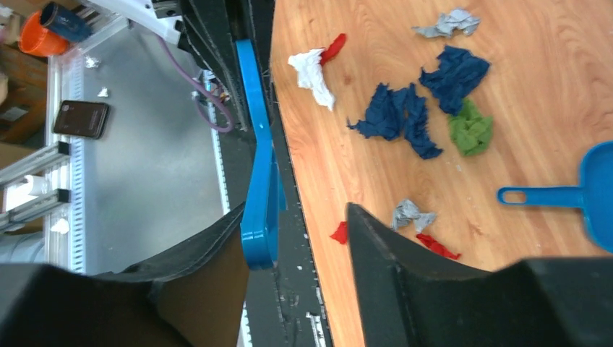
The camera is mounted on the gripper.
Input: Would a small pan to the right move the blue dustpan closer to the edge of the picture?
Output: no
Input: Which side of the frame should the arm head for if it wants to avoid the blue dustpan: left or right?
Output: left
